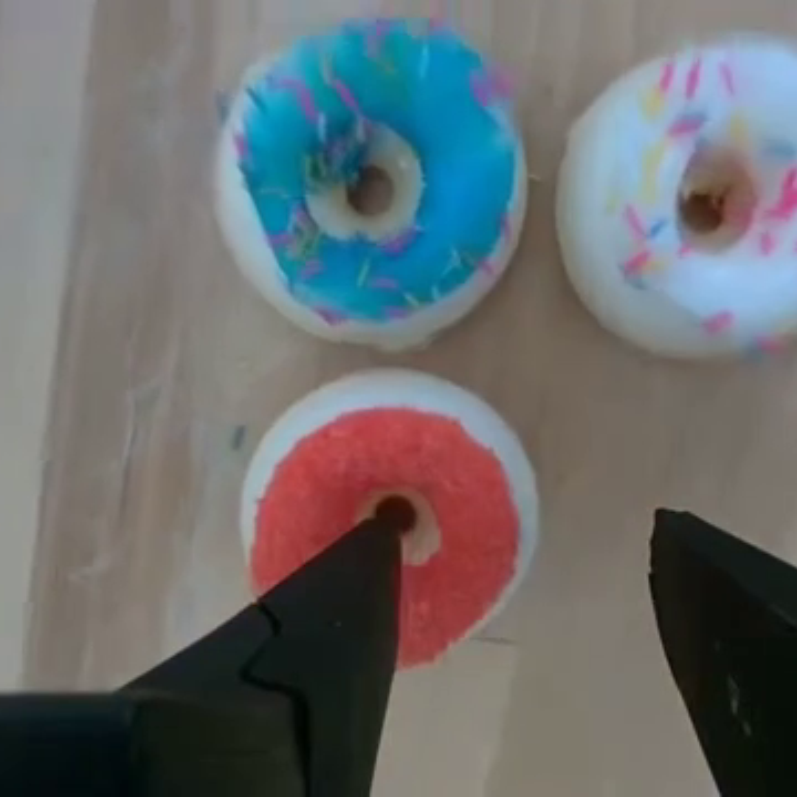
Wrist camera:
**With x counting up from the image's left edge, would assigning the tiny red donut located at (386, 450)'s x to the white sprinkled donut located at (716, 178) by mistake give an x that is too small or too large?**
too small

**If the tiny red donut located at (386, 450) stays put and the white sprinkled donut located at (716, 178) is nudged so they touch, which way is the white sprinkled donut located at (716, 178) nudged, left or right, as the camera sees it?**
left

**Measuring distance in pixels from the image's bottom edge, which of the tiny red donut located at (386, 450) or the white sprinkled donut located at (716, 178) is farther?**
the white sprinkled donut

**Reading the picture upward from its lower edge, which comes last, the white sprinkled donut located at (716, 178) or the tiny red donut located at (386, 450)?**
the white sprinkled donut

